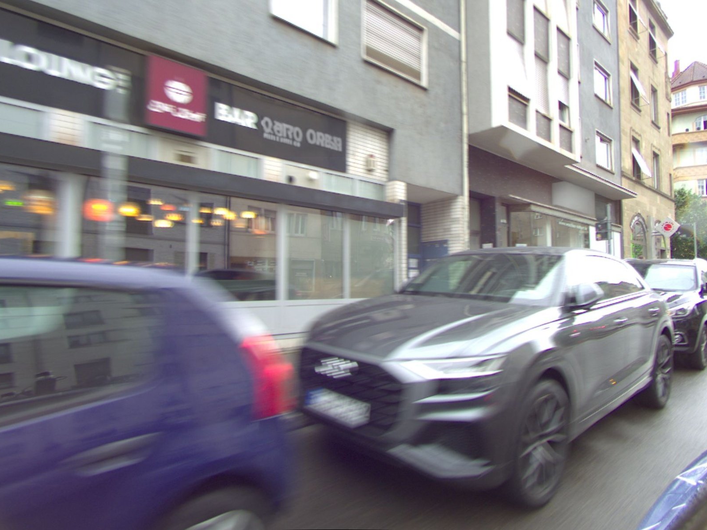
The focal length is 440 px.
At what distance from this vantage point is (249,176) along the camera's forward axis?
660 cm

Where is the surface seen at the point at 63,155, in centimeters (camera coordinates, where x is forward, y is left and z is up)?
(499, 339, 123)

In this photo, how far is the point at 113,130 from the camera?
3540mm

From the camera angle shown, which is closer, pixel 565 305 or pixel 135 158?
pixel 565 305

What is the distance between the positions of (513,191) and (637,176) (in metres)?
11.3

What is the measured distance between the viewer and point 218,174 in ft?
20.6

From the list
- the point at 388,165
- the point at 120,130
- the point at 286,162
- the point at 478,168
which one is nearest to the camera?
the point at 120,130

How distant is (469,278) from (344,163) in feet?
13.5

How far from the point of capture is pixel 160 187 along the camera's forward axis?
21.0 ft

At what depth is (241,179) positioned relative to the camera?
654 centimetres

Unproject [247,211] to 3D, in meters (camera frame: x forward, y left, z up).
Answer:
(7.05, 1.73, 0.84)

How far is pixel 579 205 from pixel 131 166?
15.4 metres

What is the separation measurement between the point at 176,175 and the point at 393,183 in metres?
4.74

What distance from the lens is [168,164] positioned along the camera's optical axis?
19.1ft

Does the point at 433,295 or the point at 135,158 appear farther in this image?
the point at 135,158

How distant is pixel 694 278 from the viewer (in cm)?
815

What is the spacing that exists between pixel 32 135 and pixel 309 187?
3.87 m

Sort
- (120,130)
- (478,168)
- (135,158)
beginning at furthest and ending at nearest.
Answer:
(478,168) → (135,158) → (120,130)

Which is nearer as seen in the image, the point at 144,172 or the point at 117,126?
the point at 117,126

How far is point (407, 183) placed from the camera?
971 cm

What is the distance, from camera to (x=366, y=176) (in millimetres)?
9005

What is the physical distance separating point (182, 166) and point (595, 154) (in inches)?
652

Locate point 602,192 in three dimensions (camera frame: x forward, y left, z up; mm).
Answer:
(18245, -10121, 2851)
